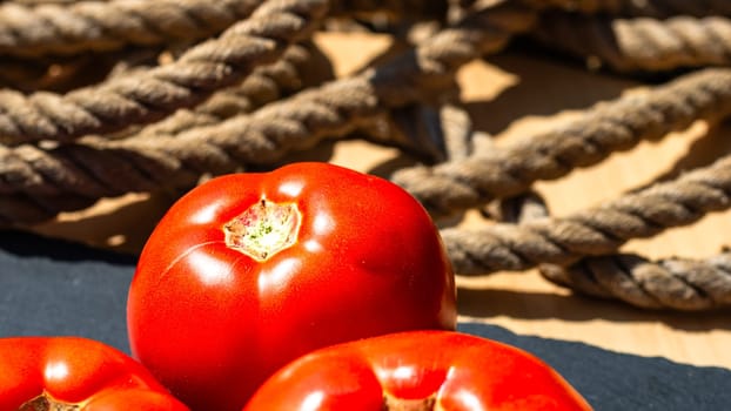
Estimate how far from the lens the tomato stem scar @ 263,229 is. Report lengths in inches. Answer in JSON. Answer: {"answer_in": 19.3}
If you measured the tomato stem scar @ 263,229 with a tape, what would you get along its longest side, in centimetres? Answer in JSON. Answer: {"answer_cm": 2.0}
